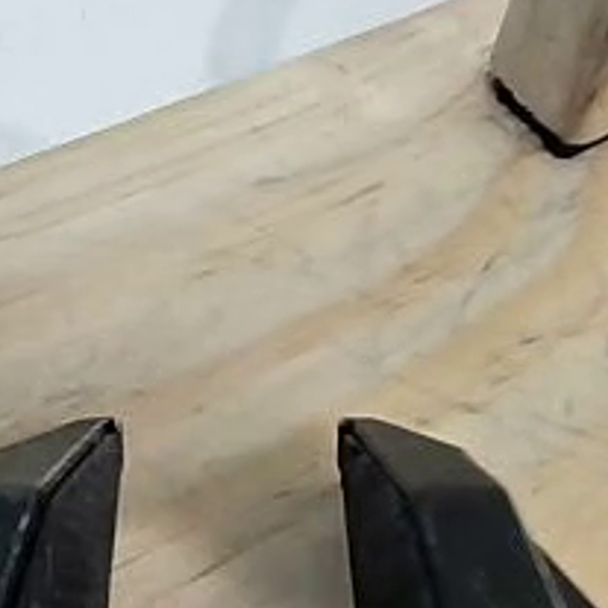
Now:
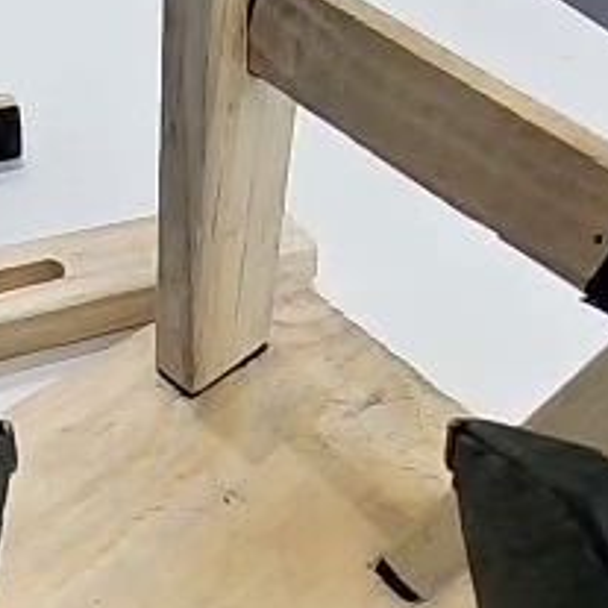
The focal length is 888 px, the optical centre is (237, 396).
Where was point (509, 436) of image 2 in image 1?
on the gripper
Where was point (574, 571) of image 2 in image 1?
on the gripper
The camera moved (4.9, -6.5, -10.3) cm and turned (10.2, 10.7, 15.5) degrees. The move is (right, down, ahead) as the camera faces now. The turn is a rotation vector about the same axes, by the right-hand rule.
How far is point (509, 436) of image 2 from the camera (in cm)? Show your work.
Same point in image 1: it moves with the camera, so can't triangulate
Depth ≈ 8.6 cm
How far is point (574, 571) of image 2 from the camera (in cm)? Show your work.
Same point in image 1: it moves with the camera, so can't triangulate
Depth ≈ 6.8 cm
